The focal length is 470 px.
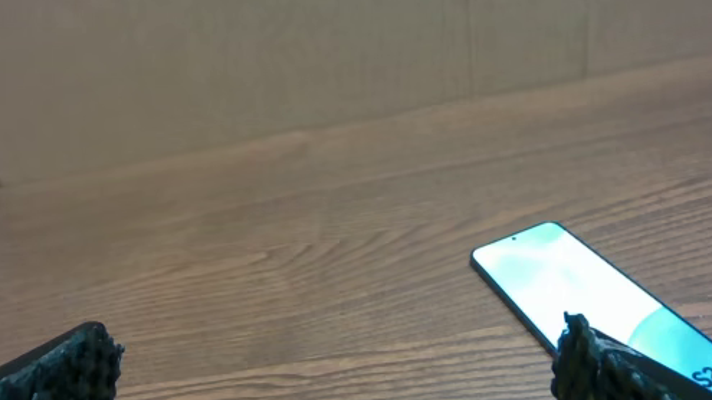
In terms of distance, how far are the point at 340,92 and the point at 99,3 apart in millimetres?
303

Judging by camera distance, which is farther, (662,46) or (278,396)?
(662,46)

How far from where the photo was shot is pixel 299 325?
333 millimetres

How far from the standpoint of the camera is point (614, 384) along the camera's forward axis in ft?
0.265

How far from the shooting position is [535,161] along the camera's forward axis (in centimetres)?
45.7

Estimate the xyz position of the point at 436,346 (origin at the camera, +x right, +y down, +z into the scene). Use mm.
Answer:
(50, 91, 298)

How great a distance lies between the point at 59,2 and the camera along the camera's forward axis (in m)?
0.521

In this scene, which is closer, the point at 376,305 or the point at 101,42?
the point at 376,305

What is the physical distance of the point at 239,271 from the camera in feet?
1.295

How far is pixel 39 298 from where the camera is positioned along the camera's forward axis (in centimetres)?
41.4

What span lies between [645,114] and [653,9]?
171 millimetres

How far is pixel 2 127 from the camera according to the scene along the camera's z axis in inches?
23.52

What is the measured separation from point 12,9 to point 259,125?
1.039 feet

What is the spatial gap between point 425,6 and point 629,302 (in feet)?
1.320

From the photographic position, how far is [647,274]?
1.041 ft

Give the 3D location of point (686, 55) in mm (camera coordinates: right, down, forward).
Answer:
(426, -187, 604)

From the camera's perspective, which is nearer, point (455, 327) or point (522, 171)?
point (455, 327)

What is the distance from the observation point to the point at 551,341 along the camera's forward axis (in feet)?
0.911

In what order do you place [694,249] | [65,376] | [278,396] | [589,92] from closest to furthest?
[65,376] < [278,396] < [694,249] < [589,92]

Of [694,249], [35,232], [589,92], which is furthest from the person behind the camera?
[589,92]

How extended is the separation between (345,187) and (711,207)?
0.304 m

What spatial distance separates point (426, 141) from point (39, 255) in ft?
1.418

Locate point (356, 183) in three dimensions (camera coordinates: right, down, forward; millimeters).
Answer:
(-1, -17, 483)
